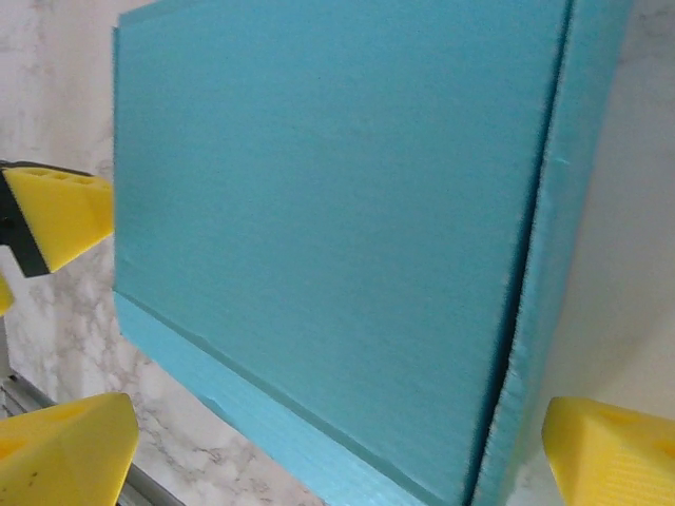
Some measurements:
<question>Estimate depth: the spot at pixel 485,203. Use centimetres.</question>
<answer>roughly 8.1 cm</answer>
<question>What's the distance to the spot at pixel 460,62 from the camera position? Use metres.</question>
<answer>roughly 0.081 m</answer>
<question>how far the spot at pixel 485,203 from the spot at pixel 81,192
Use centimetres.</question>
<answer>roughly 21.1 cm</answer>
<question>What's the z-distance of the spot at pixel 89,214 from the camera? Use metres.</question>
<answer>roughly 0.219 m</answer>
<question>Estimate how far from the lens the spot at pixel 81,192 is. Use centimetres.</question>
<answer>roughly 21.4 cm</answer>
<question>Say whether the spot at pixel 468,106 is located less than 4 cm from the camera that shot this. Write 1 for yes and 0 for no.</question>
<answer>0</answer>
